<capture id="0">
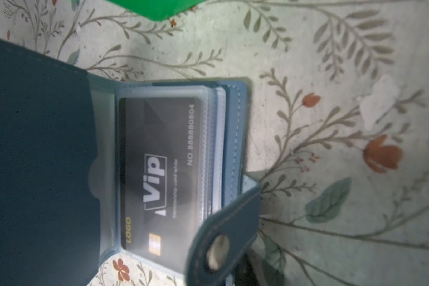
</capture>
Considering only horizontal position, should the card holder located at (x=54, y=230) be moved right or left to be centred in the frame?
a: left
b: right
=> b
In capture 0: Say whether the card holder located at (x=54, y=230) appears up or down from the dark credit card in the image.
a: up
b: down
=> b
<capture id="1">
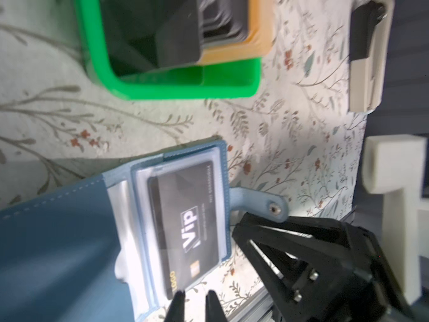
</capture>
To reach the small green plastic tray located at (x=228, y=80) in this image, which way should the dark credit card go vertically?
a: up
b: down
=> a
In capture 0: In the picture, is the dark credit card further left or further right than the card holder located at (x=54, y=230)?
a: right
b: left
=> a
